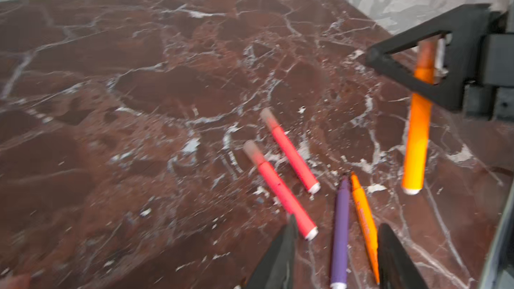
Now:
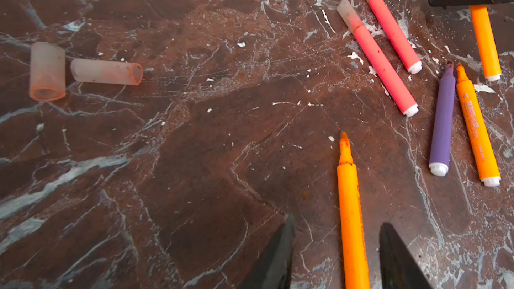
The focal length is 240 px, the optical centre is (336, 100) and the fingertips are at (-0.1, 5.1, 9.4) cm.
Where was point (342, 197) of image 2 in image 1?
out of view
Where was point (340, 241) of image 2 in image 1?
out of view
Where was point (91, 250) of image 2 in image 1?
out of view
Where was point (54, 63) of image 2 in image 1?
out of view
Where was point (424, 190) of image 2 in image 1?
out of view
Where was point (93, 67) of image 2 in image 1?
out of view
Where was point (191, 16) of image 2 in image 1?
[92, 196]
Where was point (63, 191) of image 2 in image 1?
out of view
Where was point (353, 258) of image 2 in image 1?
out of view
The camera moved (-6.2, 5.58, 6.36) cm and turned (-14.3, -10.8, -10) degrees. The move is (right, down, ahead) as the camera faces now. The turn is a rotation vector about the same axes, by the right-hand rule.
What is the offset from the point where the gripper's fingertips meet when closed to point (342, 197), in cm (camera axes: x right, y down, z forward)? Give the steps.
Same point in image 1: out of view, so can't triangulate
Estimated depth ≈ 17.2 cm
Right of the camera ≈ 0.5 cm
Down from the camera ≈ 6.4 cm
From the fingertips = (right, down, depth) − fingertips = (0.5, 6.4, 17.2) − (-0.1, 5.1, 9.4) = (0.6, 1.3, 7.8) cm
Would the fingertips close on that exact spot? no
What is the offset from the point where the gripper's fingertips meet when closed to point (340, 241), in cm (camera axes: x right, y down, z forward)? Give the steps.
Same point in image 1: out of view, so can't triangulate
Estimated depth ≈ 16.8 cm
Right of the camera ≈ 0.3 cm
Down from the camera ≈ 9.2 cm
From the fingertips = (right, down, depth) − fingertips = (0.3, 9.2, 16.8) − (-0.1, 5.1, 9.4) = (0.4, 4.1, 7.4) cm
Would the fingertips close on that exact spot? no
